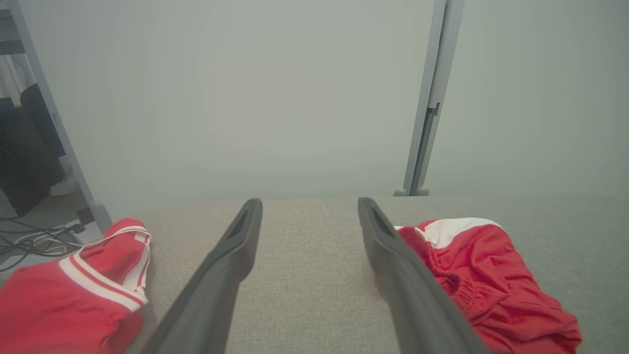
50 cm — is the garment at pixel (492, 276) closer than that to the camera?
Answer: yes
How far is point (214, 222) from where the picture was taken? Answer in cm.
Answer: It's 39.6 cm away.
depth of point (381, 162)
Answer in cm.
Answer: Roughly 73.9 cm from the viewpoint.
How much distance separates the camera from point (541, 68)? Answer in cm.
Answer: Depth: 62.8 cm.
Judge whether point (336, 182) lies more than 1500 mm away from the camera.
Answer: no
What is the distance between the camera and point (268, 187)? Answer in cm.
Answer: Its depth is about 74.8 cm.
